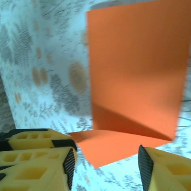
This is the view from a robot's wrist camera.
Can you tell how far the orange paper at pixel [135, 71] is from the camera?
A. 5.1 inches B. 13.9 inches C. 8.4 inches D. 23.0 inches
A
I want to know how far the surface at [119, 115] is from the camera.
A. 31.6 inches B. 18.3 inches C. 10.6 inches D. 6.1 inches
D
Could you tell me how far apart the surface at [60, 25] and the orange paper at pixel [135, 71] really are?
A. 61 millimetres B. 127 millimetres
B
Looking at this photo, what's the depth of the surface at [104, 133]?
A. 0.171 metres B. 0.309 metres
A
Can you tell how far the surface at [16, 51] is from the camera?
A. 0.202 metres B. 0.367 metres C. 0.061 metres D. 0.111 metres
B
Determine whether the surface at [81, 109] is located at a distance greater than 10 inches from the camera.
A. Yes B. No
B
